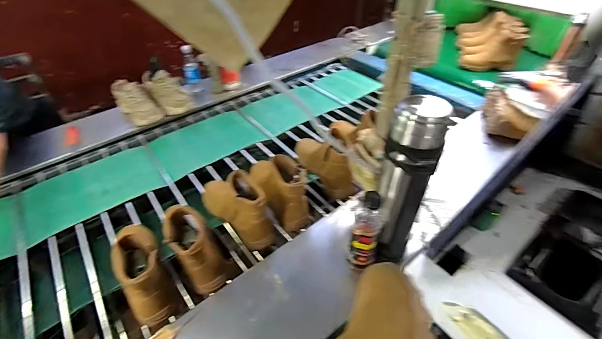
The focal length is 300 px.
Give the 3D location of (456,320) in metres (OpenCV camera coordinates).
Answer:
(0.259, 0.252, 0.492)

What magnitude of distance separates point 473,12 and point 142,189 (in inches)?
84.70

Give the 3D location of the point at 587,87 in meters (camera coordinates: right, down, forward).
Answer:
(0.589, -0.169, 0.608)

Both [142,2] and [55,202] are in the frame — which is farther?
[55,202]

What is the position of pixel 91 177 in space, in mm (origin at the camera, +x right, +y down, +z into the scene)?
(-712, 29, 1005)

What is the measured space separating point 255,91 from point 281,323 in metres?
1.111

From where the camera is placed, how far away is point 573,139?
642mm

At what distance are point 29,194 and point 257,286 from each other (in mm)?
788

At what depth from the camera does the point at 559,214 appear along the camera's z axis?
2.046 feet

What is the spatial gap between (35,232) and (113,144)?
39.1cm

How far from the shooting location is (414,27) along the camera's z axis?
520mm

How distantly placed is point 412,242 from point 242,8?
0.678 metres

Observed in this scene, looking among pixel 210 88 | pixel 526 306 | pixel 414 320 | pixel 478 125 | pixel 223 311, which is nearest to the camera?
pixel 414 320

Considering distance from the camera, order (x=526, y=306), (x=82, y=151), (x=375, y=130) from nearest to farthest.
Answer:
(x=526, y=306)
(x=375, y=130)
(x=82, y=151)

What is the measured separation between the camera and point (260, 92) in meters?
1.463

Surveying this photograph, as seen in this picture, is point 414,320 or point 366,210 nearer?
point 414,320

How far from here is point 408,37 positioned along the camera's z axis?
529 mm

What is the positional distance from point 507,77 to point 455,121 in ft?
0.776

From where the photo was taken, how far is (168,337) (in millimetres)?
609

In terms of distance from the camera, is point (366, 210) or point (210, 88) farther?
point (210, 88)

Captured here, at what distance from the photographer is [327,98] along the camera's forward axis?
1494mm

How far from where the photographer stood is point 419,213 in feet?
2.559

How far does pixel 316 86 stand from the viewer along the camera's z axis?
1540 mm
